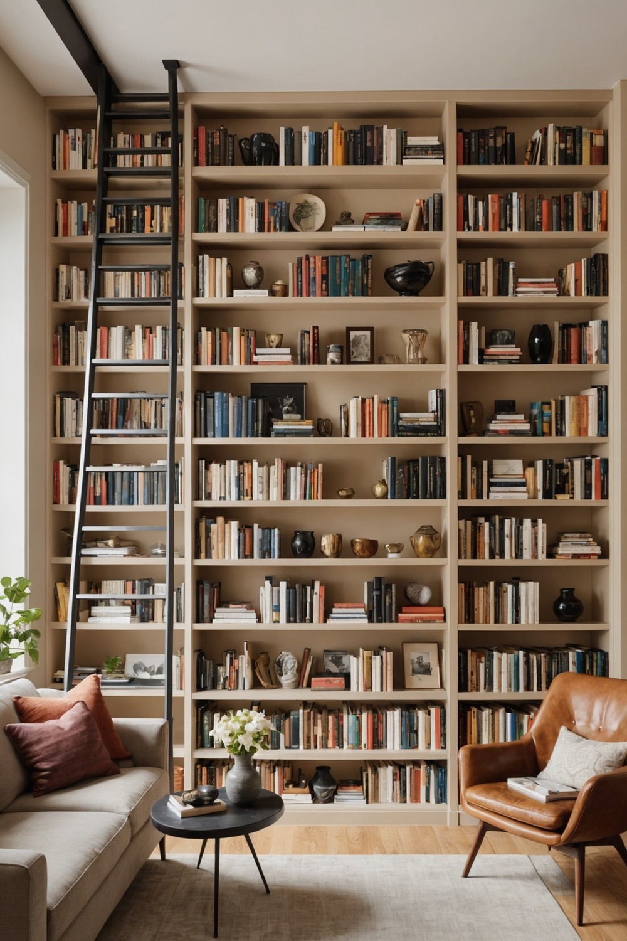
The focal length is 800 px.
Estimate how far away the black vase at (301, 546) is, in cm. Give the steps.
Edges: (302, 530), (302, 558)
True span ≈ 14.3 cm
Span in the image = 558 - 530 = 28 px
Depth = focal length * true span / span in the image = 800 * 14.3 / 28 = 408.6 cm
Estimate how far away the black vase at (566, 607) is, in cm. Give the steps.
Edges: (568, 587), (568, 623)
True span ≈ 18.0 cm
Span in the image = 623 - 587 = 36 px
Depth = focal length * true span / span in the image = 800 * 18.0 / 36 = 400.0 cm
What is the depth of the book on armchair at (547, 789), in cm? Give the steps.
Edges: (506, 780), (577, 797)
True span ≈ 28.5 cm
Span in the image = sqrt((577 - 506)^2 + (797 - 780)^2) = 73 px
Depth = focal length * true span / span in the image = 800 * 28.5 / 73 = 312.3 cm
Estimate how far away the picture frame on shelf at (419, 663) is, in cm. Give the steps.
Edges: (421, 642), (421, 689)
True span ≈ 23.8 cm
Span in the image = 689 - 642 = 47 px
Depth = focal length * true span / span in the image = 800 * 23.8 / 47 = 405.1 cm
